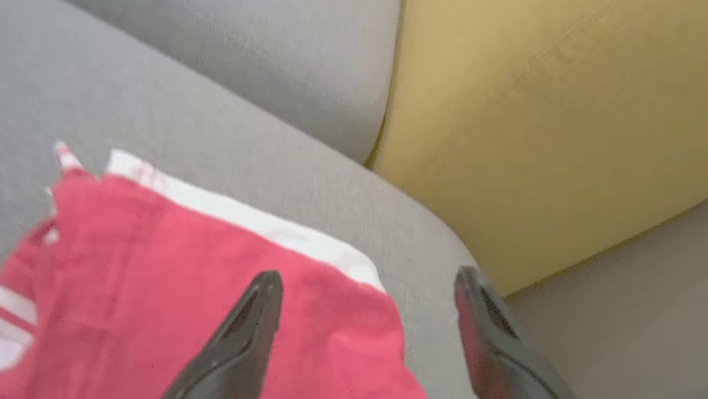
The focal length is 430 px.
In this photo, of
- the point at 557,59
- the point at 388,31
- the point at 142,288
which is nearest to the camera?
the point at 142,288

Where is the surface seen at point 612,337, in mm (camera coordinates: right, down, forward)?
(319, 169, 503)

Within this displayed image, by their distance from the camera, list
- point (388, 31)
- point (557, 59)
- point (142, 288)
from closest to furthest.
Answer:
point (142, 288) < point (557, 59) < point (388, 31)

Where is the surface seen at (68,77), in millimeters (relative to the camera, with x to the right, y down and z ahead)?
(-182, -77, 282)

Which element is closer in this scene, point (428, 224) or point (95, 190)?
point (95, 190)

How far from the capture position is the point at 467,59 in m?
0.47

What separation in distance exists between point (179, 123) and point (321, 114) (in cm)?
21.5

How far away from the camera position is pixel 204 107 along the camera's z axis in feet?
1.12

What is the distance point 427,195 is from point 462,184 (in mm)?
43

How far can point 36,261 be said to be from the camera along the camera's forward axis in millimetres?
206

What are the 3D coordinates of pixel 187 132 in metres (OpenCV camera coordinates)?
(-0.118, -0.047, 0.313)

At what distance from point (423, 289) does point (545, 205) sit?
0.20 m

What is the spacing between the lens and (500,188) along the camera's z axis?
47.9cm

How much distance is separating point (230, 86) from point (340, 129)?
0.433 ft

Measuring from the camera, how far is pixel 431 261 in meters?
0.41

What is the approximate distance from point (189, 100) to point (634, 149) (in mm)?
410

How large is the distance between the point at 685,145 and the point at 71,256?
0.51 meters

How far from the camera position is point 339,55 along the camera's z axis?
55.3 cm

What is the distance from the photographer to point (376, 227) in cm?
38.3

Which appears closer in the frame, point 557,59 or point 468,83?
point 557,59

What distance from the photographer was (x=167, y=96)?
325 mm

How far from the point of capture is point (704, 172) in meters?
0.44

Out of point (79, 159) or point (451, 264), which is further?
point (451, 264)
